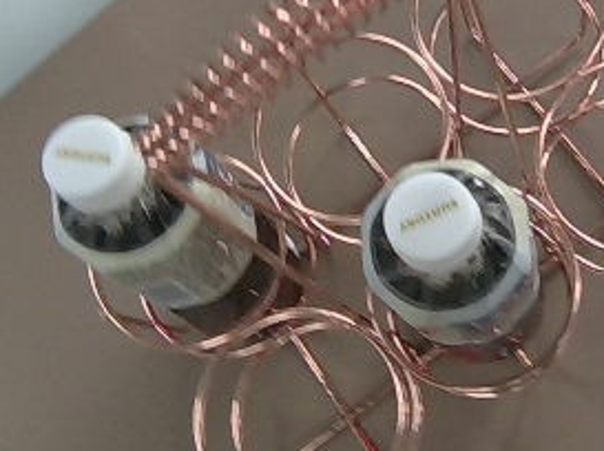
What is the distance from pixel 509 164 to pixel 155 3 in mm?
229

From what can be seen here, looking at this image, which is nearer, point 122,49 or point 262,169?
point 262,169

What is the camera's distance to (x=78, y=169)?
0.36 m

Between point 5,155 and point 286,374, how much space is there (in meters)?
0.21

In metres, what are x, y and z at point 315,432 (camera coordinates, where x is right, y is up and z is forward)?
(0.007, -0.105, 0.537)

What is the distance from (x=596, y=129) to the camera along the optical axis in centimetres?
53.3

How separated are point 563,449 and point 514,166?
0.15m

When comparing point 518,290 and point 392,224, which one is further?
point 518,290

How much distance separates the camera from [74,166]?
0.36 metres

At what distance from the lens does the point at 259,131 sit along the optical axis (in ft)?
1.89

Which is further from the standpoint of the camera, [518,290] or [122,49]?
[122,49]

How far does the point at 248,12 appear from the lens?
59.2 cm

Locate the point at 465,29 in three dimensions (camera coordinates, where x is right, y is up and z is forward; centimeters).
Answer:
(9.0, 10.9, 56.0)

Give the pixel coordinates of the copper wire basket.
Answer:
(330, 29)

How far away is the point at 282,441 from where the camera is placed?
0.54 m

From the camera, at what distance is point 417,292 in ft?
1.22

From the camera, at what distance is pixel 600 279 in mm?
518

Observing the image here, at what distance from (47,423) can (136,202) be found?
0.789 feet
